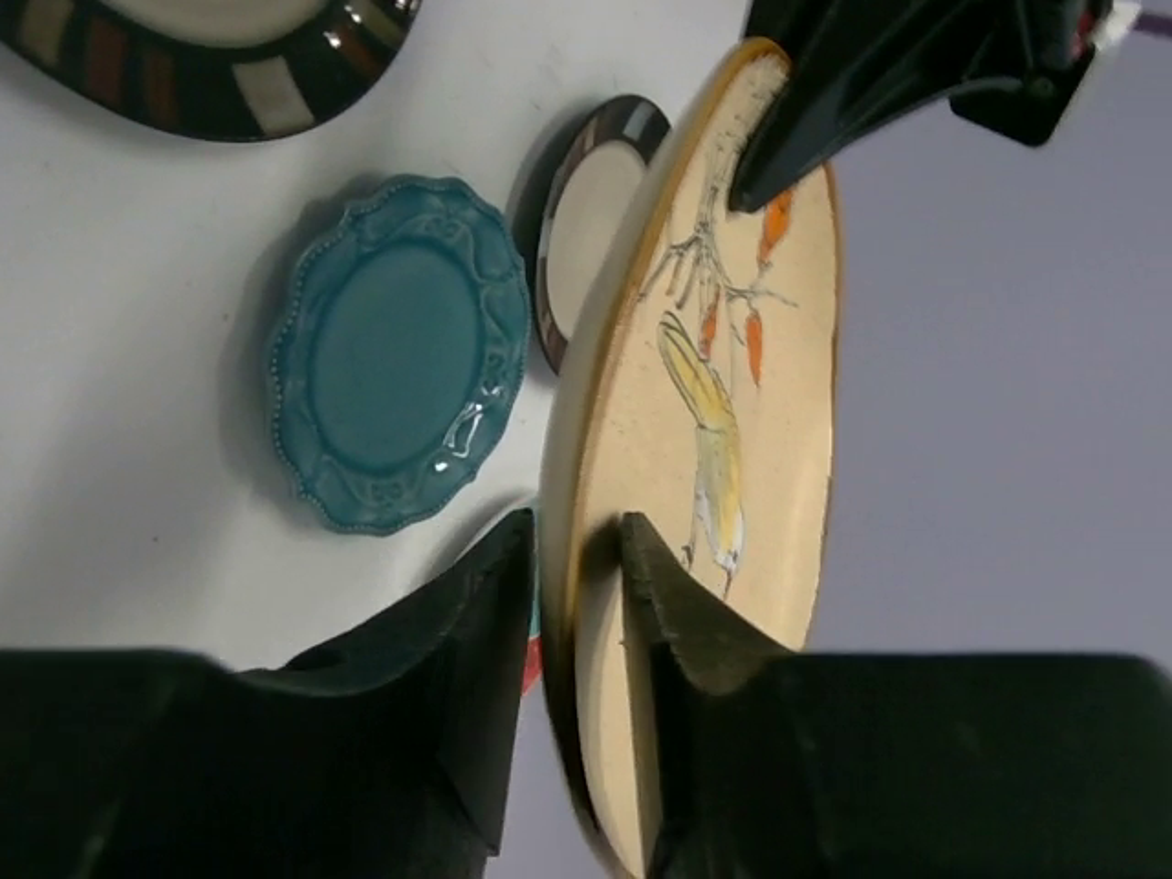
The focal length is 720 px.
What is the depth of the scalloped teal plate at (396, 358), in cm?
39.4
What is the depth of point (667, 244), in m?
0.150
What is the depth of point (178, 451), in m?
0.321
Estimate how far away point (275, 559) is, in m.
0.388
